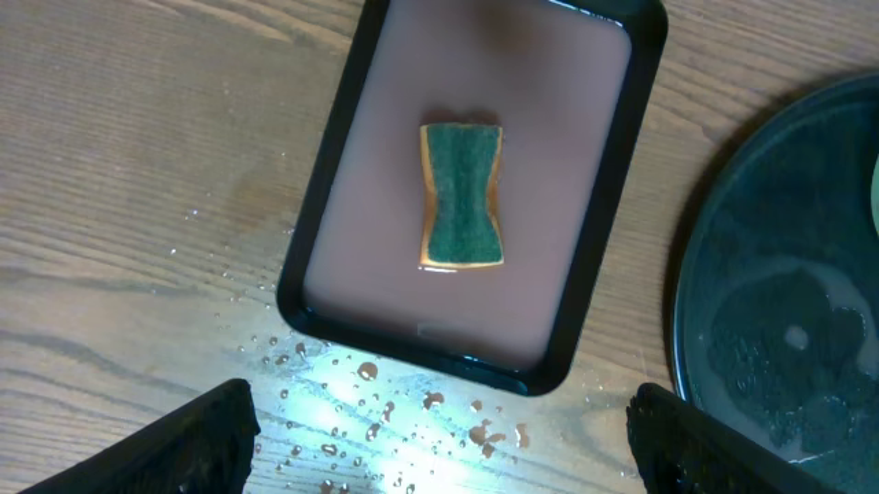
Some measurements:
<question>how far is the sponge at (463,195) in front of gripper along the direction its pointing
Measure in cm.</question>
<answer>~19.9cm</answer>
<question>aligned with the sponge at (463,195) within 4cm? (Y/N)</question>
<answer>Y</answer>
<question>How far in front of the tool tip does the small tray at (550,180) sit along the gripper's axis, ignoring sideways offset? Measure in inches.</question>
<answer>~9.2in</answer>
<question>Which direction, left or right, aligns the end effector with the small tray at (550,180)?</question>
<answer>Right</answer>
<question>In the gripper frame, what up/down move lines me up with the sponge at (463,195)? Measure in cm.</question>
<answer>2.3cm down</answer>
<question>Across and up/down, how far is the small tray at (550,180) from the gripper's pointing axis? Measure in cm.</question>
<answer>7.5cm to the right; 2.4cm down</answer>
